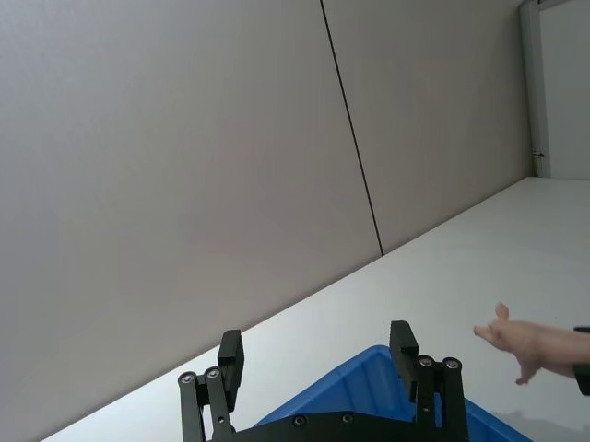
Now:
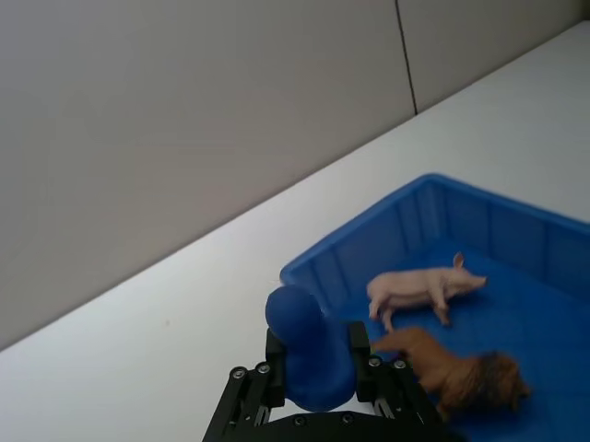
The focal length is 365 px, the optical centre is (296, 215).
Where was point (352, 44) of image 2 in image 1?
[319, 194]
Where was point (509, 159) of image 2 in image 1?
[464, 318]
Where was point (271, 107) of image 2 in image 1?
[239, 249]
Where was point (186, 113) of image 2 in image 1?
[153, 256]
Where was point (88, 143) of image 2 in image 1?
[49, 284]
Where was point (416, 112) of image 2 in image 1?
[382, 253]
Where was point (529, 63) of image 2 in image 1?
[483, 212]
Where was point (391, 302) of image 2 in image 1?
out of view
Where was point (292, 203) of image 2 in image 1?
[252, 348]
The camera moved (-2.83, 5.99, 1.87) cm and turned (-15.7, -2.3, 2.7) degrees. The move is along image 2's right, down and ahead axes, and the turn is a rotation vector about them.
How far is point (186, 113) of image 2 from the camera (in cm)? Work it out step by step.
Match in image 1: (153, 256)
Lens distortion: small
Corrected for the turn = (153, 256) rotated by (15.7, 2.3, -2.7) degrees = (169, 162)
Disparity in y = 162 - 113 = 49 px
Pixels from centre = 162 - 215 = -53 px
Depth = (focal length * move down - pixels from centre * move ahead) / disparity = (365 * 5.99 - (-53) * 1.87) / 49 = (2186.35 - (-99.11)) / 49 = 2285.46 / 49 = 46.6 cm
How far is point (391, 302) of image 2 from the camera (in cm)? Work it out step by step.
Match in image 1: out of view, so can't triangulate
Depth: about 28.6 cm
